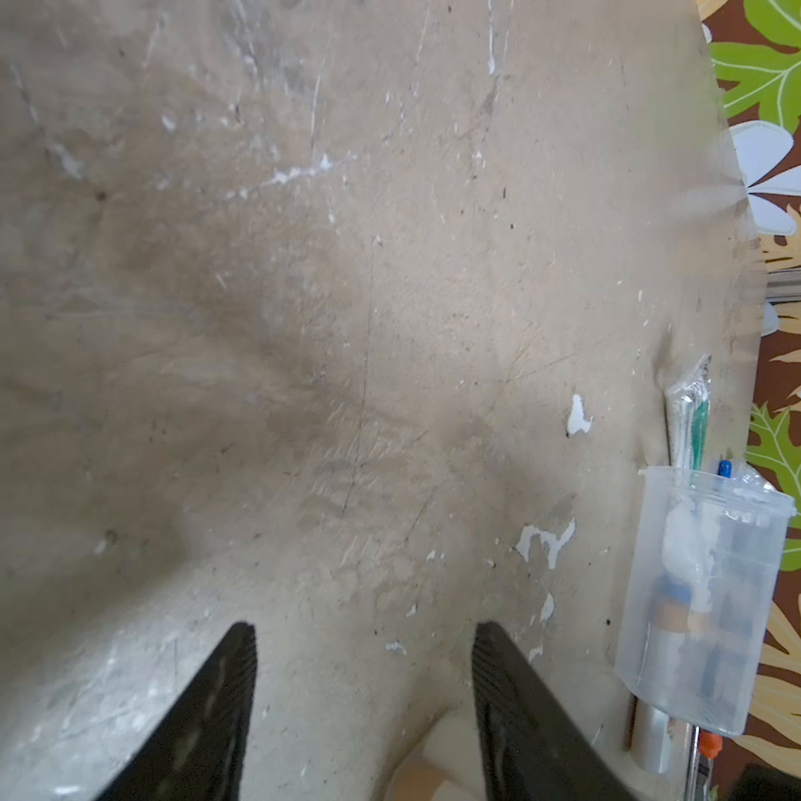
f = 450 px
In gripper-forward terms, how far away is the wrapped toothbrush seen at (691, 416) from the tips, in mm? The wrapped toothbrush seen at (691, 416): 231 mm.
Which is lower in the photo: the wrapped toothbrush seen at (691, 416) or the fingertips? In the photo, the fingertips appear lower than the wrapped toothbrush seen at (691, 416).
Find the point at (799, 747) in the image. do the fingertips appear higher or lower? The fingertips are higher in the image.
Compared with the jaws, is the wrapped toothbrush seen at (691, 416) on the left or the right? Looks like right.
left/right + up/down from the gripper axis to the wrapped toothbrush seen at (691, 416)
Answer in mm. Move the gripper 240 mm right and 77 mm down.
